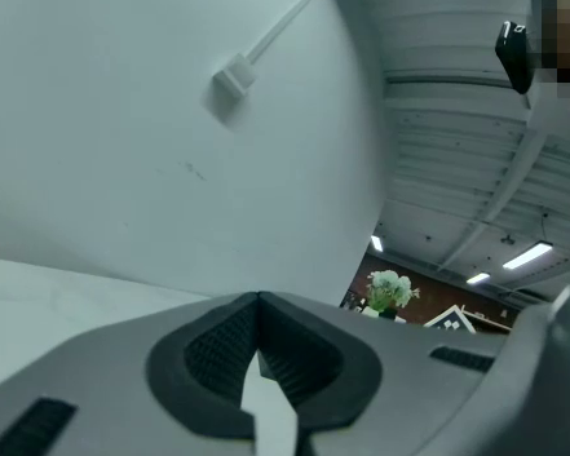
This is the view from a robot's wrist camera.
which nearer the spot at pixel (111, 268) or the spot at pixel (230, 153)	spot at pixel (111, 268)
the spot at pixel (261, 107) depth value (centimetres)	50.2
depth at the spot at pixel (219, 178) (centimetres)	48.5
the spot at pixel (160, 215) range from camera (centimetres)	39.8
the spot at pixel (228, 89) depth estimate (centimetres)	39.5
the spot at pixel (228, 89) to the spot at pixel (230, 153) dist (centimetres)	16.7
range to the spot at pixel (268, 30) (centimetres)	41.0
